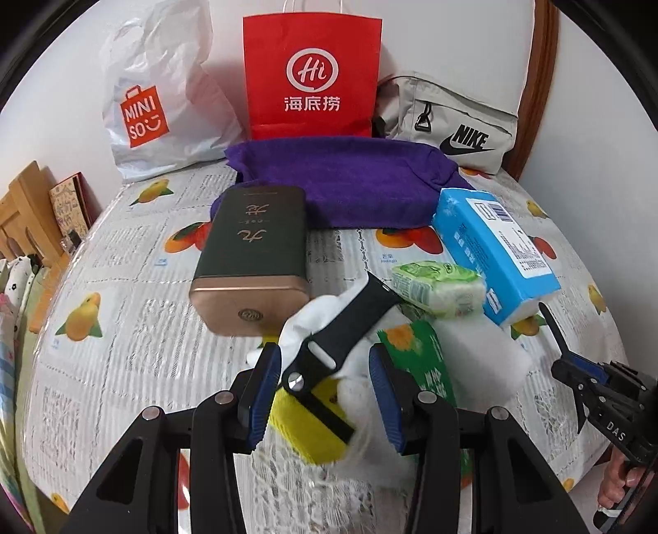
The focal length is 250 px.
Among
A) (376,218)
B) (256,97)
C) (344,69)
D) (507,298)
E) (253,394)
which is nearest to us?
(253,394)

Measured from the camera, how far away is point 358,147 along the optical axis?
0.393 metres

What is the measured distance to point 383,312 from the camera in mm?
155

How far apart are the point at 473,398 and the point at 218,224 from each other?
0.228 meters

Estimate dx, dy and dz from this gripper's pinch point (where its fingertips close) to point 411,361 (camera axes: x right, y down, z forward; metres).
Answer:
(0.051, 0.010, 0.008)

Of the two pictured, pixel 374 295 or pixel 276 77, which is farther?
pixel 276 77

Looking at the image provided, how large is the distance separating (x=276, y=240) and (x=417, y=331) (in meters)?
0.113

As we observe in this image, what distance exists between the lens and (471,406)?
0.138 m

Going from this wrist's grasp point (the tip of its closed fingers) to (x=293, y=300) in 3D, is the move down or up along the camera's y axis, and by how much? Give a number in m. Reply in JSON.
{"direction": "up", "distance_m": 0.025}

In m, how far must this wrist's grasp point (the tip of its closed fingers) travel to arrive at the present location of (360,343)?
0.025

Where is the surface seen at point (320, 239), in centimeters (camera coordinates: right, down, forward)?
(-0.4, -4.9, 26.7)

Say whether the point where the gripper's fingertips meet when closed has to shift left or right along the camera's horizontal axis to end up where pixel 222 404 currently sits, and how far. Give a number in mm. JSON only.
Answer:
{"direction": "left", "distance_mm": 33}

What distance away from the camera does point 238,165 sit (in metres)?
0.292

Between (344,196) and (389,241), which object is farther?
(344,196)

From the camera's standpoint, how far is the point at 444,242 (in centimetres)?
27.4

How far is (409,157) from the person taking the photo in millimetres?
402

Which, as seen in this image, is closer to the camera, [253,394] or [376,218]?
[253,394]

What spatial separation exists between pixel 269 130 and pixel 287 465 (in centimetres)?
48.4

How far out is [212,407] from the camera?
0.069 m

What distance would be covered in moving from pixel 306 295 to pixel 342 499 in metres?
0.141

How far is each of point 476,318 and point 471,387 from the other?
4.9 cm

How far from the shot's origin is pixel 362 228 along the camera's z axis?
279 mm

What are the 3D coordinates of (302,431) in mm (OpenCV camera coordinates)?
(-12, 82, 125)

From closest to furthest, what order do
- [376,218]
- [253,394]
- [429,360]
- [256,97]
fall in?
[253,394] → [429,360] → [376,218] → [256,97]

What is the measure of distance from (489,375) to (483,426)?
0.312ft

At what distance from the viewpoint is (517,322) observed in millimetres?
213

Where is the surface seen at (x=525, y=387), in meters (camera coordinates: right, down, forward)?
(0.189, 0.096, 0.167)
